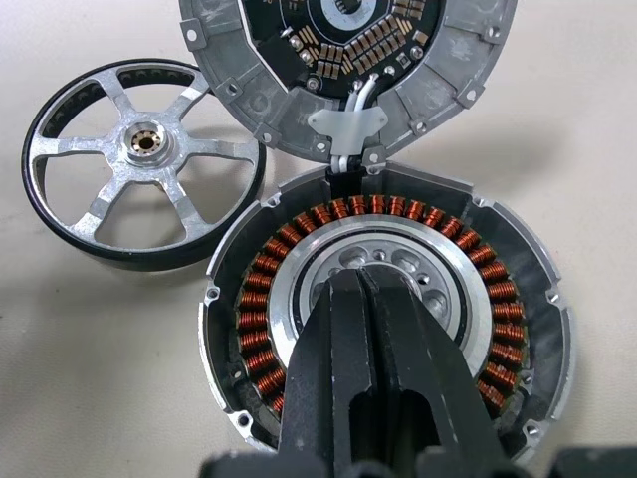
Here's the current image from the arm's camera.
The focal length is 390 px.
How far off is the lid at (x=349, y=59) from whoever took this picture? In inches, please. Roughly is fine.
5 in.
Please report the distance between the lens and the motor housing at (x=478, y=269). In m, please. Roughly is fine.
0.11 m.
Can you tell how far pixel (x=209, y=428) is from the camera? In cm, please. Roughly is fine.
12 cm.
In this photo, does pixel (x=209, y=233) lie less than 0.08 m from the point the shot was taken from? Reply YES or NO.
NO.
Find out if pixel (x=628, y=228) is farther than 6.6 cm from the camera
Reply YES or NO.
YES.
